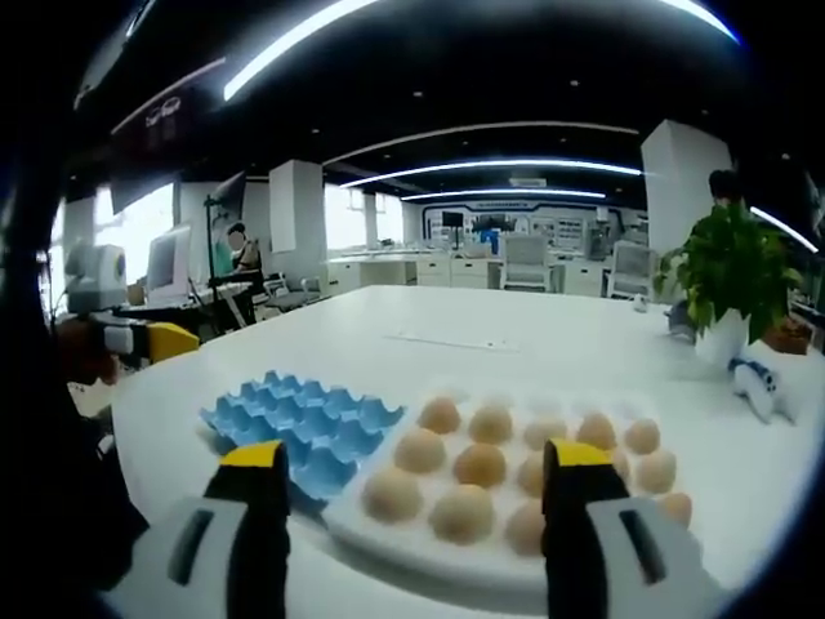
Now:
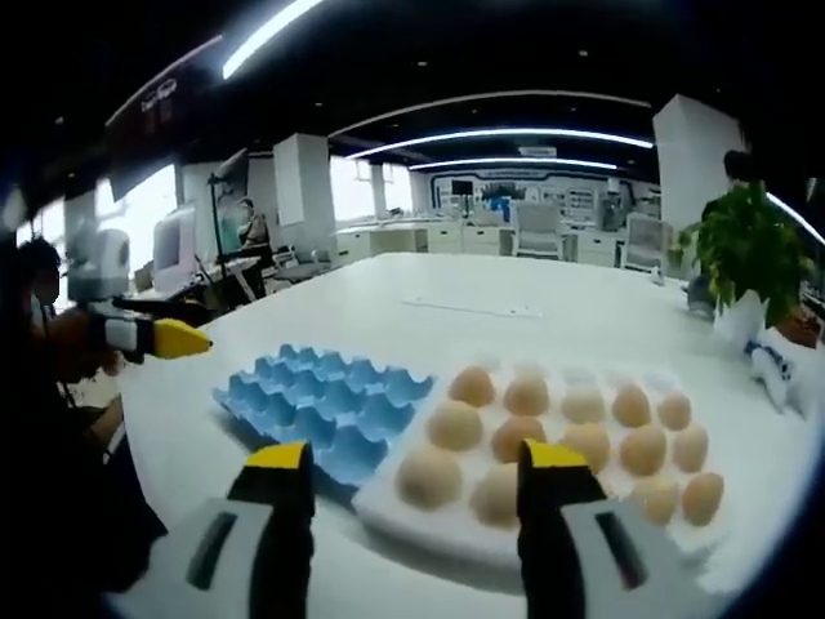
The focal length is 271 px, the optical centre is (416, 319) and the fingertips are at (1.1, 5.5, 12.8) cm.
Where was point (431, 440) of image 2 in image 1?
[396, 463]
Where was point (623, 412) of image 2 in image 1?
[587, 438]
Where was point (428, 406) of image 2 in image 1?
[397, 433]
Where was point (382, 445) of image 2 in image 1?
[352, 466]
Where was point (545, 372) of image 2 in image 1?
[511, 402]
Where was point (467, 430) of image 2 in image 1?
[430, 455]
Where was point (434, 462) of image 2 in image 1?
[398, 482]
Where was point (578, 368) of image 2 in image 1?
[545, 398]
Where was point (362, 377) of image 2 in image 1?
[339, 404]
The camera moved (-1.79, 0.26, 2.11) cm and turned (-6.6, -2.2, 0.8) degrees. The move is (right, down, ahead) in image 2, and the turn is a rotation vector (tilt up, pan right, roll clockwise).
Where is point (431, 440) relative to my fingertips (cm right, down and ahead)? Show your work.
In image 1: (396, 463)
Lens distortion: too large to triangulate
Depth ≈ 19.3 cm
Right of the camera ≈ 1.2 cm
Down from the camera ≈ 9.3 cm
Offset = (right, down, depth) − fingertips = (1.2, 9.3, 19.3) − (1.1, 5.5, 12.8) = (0.1, 3.8, 6.5) cm
Is that point where the fingertips would close? no
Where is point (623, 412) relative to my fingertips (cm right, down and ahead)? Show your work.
In image 1: (587, 438)
Lens distortion: too large to triangulate
Depth ≈ 17.3 cm
Right of the camera ≈ 17.9 cm
Down from the camera ≈ 8.0 cm
Offset = (right, down, depth) − fingertips = (17.9, 8.0, 17.3) − (1.1, 5.5, 12.8) = (16.8, 2.5, 4.5) cm
Is that point where the fingertips would close? no
